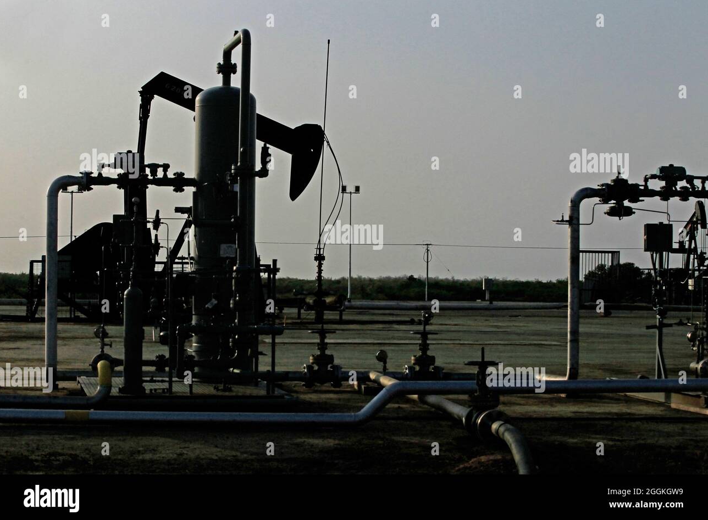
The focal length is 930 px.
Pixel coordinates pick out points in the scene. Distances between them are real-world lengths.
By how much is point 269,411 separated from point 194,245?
349 cm

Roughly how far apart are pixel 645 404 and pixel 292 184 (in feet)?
23.5

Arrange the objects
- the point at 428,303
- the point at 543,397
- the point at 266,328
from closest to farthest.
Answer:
1. the point at 266,328
2. the point at 543,397
3. the point at 428,303

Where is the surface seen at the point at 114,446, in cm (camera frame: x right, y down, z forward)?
(-226, 176, 872)

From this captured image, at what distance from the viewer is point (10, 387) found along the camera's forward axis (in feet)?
41.9

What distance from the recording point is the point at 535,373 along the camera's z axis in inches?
607

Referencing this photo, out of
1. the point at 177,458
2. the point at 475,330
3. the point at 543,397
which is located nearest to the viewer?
the point at 177,458

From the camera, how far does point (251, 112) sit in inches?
524

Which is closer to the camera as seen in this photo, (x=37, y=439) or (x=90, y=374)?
(x=37, y=439)

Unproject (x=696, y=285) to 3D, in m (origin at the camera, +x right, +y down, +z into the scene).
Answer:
(5.55, 0.41, 15.00)

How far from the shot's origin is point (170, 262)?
11.9 m

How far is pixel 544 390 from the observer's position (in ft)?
29.8

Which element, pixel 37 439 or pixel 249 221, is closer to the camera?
pixel 37 439

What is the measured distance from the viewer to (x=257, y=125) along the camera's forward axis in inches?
641

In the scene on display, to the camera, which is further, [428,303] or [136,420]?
[428,303]

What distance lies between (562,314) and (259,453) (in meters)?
38.8

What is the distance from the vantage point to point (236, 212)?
12890 mm

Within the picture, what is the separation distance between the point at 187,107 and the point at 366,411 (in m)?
9.86

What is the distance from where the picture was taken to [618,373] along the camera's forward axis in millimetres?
15884

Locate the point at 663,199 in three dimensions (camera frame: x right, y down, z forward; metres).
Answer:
(4.54, -0.89, 13.57)

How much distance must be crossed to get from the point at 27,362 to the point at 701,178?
11.7 m

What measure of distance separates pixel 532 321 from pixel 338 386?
2590 cm

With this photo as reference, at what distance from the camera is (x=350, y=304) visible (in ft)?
160
